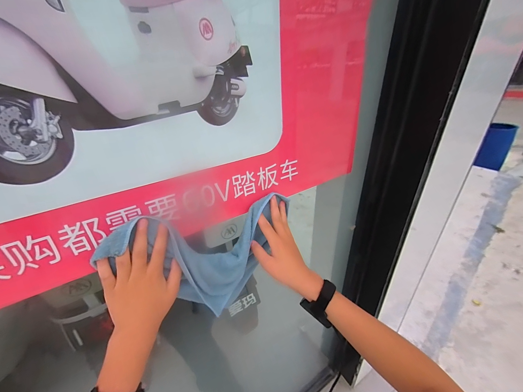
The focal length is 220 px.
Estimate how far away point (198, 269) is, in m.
0.381
